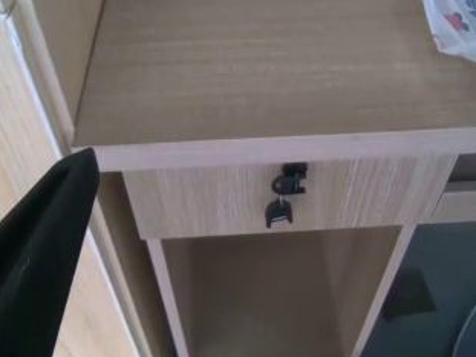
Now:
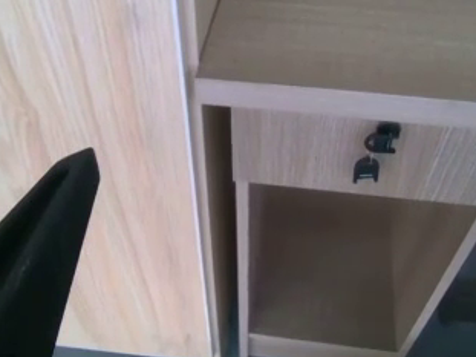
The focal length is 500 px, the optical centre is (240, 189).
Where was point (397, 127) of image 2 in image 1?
[303, 167]
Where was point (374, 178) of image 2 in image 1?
[288, 218]
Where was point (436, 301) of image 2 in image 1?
[375, 313]
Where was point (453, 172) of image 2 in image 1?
[369, 198]
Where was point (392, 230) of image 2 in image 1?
[323, 238]
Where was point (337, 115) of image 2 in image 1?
[237, 164]
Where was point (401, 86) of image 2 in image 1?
[300, 124]
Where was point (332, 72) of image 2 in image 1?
[225, 118]
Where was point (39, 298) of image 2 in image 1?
on the gripper
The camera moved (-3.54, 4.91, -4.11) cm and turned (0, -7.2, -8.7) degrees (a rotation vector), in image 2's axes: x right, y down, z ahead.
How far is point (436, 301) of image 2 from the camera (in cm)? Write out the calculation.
Match in image 1: (375, 313)
Lens distortion: small
With the camera's turn undone = (375, 313) rotated by (0, 7.2, 8.7) degrees = (423, 343)
Parallax in y = 343 - 301 = 42 px
Pixels from centre = 343 - 189 = 154 px
Depth = (focal length · move down - pixels from centre · move ahead) / parallax = (500 · 4.91 - 154 · (-4.11)) / 42 = (2455 - (-632.94)) / 42 = 3087.94 / 42 = 73.5 cm
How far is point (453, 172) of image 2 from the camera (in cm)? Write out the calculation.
Match in image 1: (369, 198)
Lens distortion: small
With the camera's turn undone = (369, 198) rotated by (0, 7.2, 8.7) degrees = (435, 223)
Parallax in y = 223 - 172 = 51 px
Pixels from centre = 223 - 189 = 34 px
Depth = (focal length · move down - pixels from centre · move ahead) / parallax = (500 · 4.91 - 34 · (-4.11)) / 51 = (2455 - (-139.74)) / 51 = 2594.74 / 51 = 50.9 cm
